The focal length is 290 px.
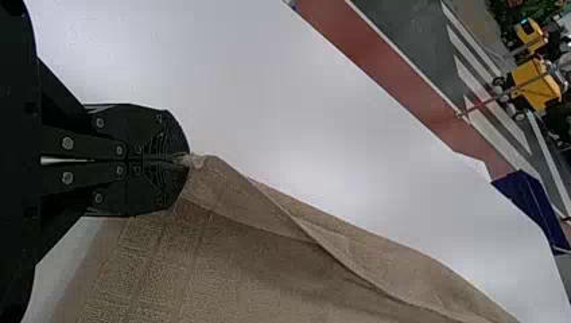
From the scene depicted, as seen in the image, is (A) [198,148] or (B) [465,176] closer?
(A) [198,148]

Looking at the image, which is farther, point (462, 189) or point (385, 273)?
point (462, 189)

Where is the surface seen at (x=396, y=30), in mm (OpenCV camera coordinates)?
(1253, -1471, 3275)

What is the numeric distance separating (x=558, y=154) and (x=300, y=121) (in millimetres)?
8698

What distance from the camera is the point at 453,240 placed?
487 millimetres

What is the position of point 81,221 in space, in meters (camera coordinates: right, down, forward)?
(-0.137, 0.041, 0.194)

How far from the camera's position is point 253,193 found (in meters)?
0.26

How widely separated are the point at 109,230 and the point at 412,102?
2.93 m

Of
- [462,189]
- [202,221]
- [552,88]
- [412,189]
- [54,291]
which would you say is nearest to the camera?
[54,291]

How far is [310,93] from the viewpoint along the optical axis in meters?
0.41

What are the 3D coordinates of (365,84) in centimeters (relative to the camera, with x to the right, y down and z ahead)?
(14.1, -13.5, 51.5)

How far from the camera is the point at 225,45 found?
0.34m

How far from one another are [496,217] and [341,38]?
6.763 ft

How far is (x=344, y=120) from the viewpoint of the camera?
1.407 feet

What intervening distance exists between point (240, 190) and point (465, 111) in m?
3.88

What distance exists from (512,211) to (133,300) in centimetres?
85.5

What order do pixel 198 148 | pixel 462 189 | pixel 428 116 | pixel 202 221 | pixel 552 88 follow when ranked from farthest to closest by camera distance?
1. pixel 552 88
2. pixel 428 116
3. pixel 462 189
4. pixel 198 148
5. pixel 202 221

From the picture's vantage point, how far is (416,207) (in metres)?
0.46

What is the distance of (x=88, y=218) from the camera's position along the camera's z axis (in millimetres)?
197

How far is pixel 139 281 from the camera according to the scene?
7.83 inches

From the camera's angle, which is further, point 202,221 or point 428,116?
point 428,116

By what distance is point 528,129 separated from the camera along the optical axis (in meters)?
5.65

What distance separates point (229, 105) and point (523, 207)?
2421mm
